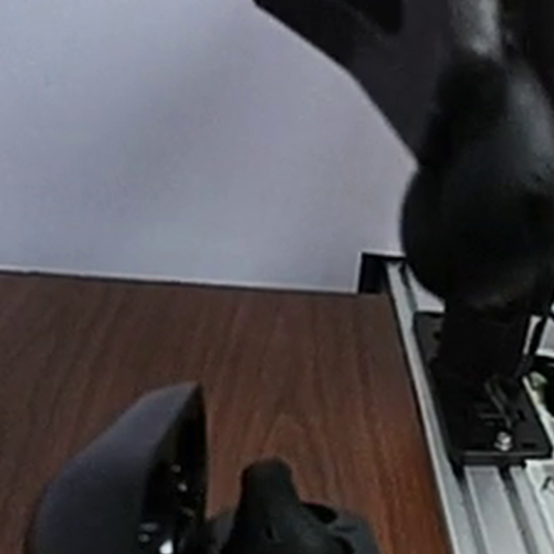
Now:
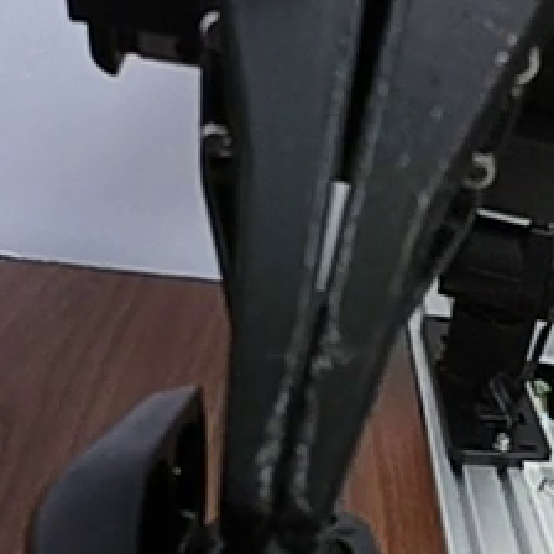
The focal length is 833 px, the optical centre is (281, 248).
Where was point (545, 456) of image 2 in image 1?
[547, 453]
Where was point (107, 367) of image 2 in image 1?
[96, 380]
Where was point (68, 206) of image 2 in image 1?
[47, 213]
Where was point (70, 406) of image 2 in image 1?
[60, 423]
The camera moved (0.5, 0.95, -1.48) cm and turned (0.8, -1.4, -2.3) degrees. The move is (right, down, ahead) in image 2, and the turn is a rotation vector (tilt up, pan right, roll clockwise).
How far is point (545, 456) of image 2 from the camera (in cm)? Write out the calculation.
In image 1: (547, 453)
Lens distortion: too large to triangulate
Depth: about 51.6 cm
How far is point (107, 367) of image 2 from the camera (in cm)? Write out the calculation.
In image 1: (96, 380)
Lens distortion: small
Corrected for the turn = (96, 380) rotated by (-0.8, 1.4, 2.3) degrees = (111, 384)
Parallax in y = 384 - 367 = 17 px
Pixels from centre = 384 - 248 = 136 px
Depth = (focal length * move down - pixels from centre * move ahead) / parallax = (833 * 0.95 - 136 * (-1.48)) / 17 = (791.35 - (-201.28)) / 17 = 992.63 / 17 = 58.4 cm
